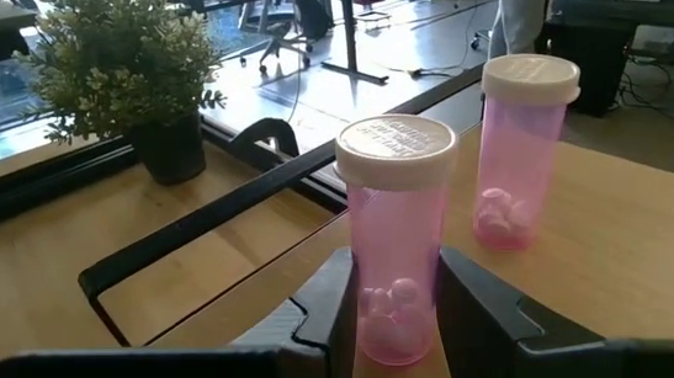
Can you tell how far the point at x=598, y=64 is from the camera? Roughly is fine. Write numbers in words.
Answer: two hundred twenty-seven centimetres
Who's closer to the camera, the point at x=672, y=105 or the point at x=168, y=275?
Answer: the point at x=168, y=275
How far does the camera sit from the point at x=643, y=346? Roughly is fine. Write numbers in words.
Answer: four centimetres
